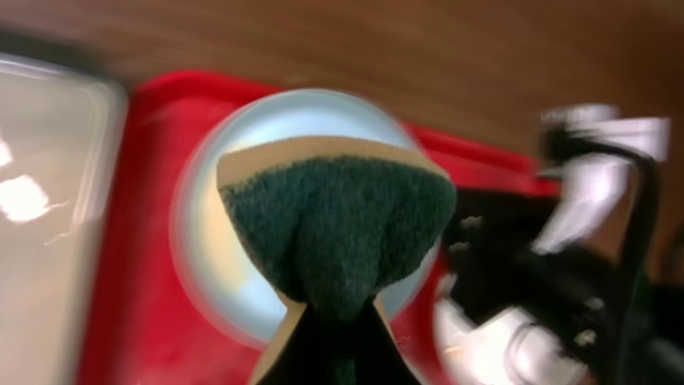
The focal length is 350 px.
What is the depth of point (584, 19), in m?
0.406
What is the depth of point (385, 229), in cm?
8.3
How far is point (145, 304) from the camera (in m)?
0.229
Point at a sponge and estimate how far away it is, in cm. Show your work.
Pixel: (340, 202)
Endpoints: (269, 281), (447, 177)
Size in the image = sqrt((447 - 269)^2 + (281 - 177)^2) = 206 px
True size ≈ 4.9 cm
Depth = focal length * true size / size in the image = 350 * 4.9 / 206 = 8.3 cm
